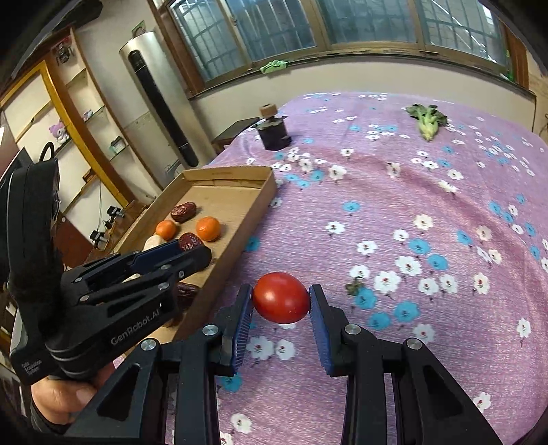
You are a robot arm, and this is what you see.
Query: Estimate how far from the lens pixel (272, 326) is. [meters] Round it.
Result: Roughly 0.18m
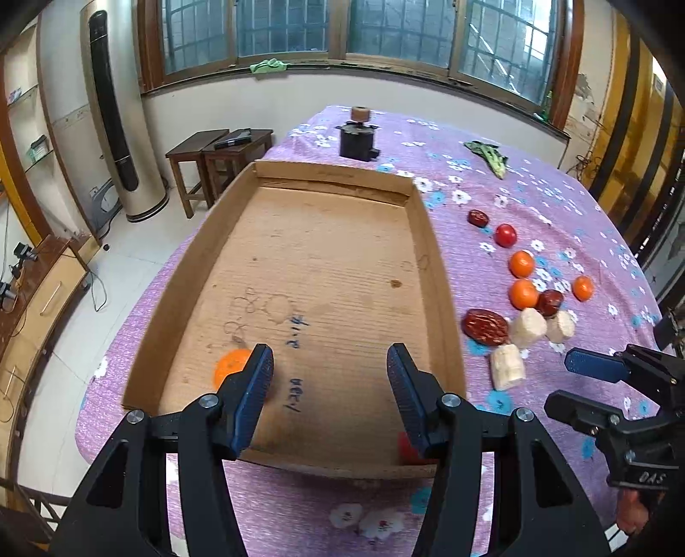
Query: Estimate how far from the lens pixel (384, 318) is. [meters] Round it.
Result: Roughly 0.21m
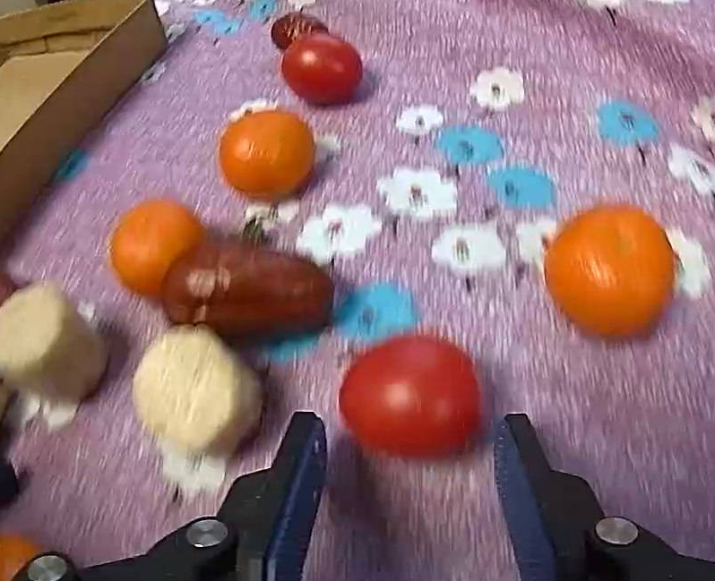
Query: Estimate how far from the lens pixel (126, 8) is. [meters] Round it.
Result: Roughly 0.27m
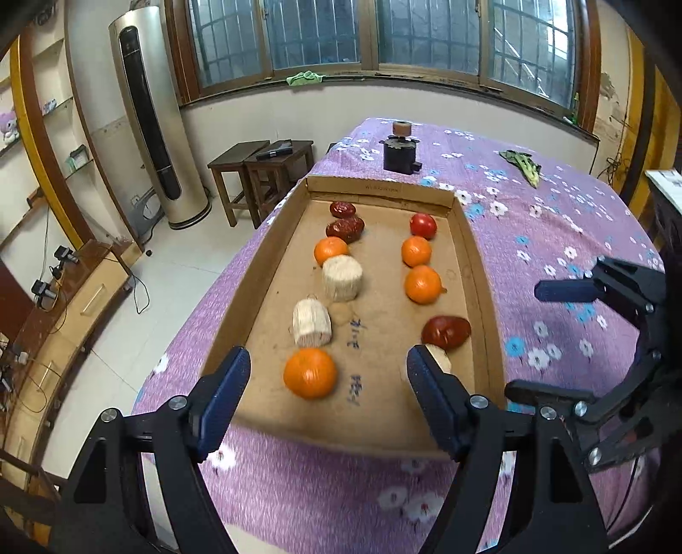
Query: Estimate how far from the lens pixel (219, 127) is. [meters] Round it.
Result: Roughly 1.49m
